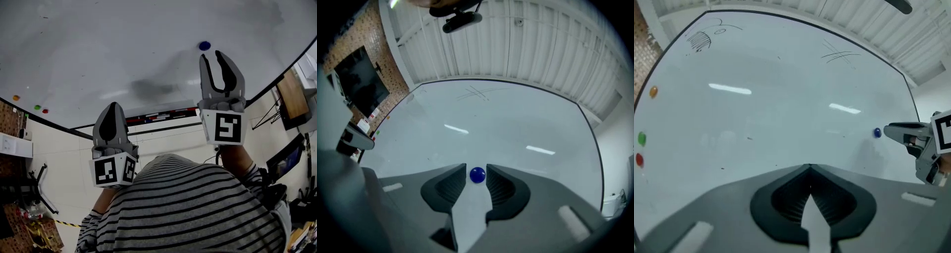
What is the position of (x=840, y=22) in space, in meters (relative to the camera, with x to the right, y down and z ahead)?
(0.680, -1.598, 1.021)

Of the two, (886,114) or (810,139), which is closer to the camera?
(810,139)

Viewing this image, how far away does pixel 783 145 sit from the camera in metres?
0.194

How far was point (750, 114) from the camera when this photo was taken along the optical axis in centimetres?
19.6

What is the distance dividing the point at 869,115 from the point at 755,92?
0.310m

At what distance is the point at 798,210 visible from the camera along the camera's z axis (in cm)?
9.1

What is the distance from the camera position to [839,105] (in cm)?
23.8

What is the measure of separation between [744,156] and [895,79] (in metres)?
0.735

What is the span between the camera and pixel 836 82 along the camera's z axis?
0.254m

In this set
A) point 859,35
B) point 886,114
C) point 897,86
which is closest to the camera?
point 886,114

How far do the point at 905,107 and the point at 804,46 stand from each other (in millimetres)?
546

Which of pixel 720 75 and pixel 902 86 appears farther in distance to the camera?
pixel 902 86

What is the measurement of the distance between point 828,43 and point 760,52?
25.1cm

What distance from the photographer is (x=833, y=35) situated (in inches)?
12.51

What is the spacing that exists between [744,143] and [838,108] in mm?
217

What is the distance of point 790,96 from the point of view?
0.219 m

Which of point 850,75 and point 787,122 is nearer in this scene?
point 787,122

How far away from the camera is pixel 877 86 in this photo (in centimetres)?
29.7

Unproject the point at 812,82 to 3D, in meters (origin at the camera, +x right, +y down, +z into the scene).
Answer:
(0.046, -0.109, 0.238)

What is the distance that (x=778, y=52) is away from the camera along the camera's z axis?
24.1cm

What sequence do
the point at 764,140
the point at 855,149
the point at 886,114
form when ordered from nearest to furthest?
the point at 764,140 < the point at 855,149 < the point at 886,114

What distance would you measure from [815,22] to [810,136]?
162.9cm

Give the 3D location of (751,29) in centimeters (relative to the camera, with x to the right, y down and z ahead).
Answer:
(-14.4, -29.9, 24.5)
